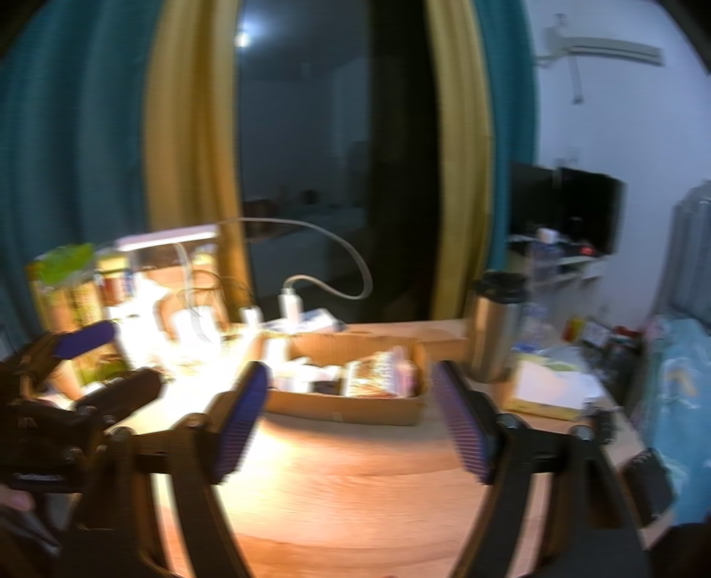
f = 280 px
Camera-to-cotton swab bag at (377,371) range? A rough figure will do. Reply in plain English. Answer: Depth: 341 millimeters.
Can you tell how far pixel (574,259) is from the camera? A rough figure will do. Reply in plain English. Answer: Maybe 1021 millimeters.
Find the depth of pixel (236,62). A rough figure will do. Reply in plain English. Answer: It's 435 millimeters away.
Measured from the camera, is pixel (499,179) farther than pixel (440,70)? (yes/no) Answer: yes
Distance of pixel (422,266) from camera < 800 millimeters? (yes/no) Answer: no
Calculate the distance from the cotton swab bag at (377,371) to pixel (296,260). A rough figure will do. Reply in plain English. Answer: Just about 640 millimeters.
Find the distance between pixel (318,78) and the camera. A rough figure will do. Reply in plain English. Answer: 741 millimeters.
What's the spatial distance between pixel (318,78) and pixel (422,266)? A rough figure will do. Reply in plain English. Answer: My estimate is 808 millimeters.
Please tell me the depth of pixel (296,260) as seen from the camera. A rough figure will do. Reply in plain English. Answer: The camera is 907 millimeters from pixel (296,260).
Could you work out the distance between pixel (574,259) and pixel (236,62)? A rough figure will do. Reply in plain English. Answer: 1487 millimeters or so.
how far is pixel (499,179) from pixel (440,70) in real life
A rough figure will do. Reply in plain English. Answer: Roughly 445 millimeters in a straight line.
